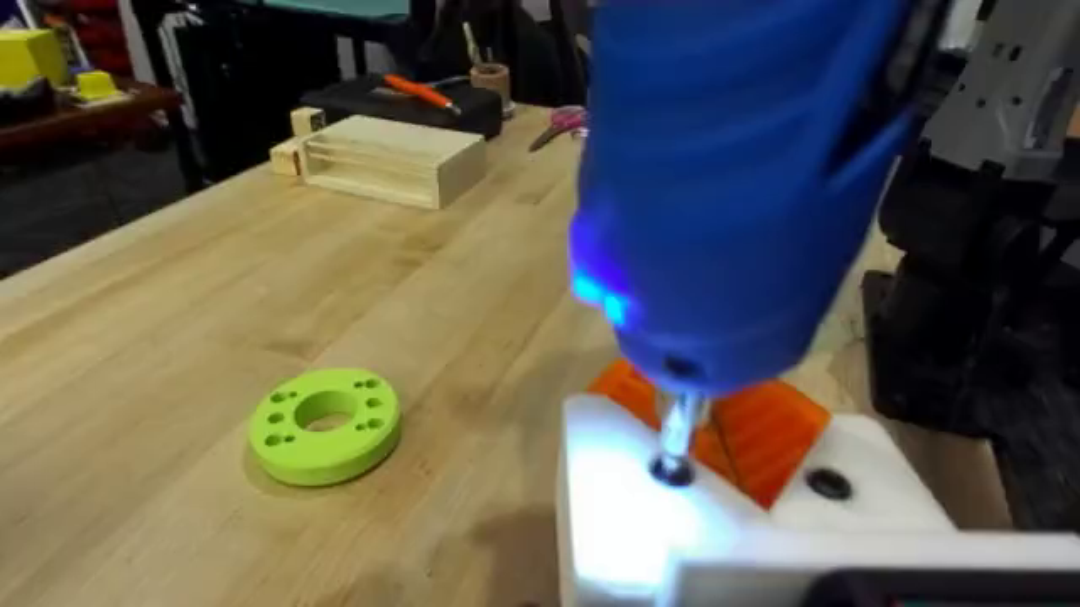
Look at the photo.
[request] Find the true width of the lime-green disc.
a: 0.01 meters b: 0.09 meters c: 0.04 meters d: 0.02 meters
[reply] b
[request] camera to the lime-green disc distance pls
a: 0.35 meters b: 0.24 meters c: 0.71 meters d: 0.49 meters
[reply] a
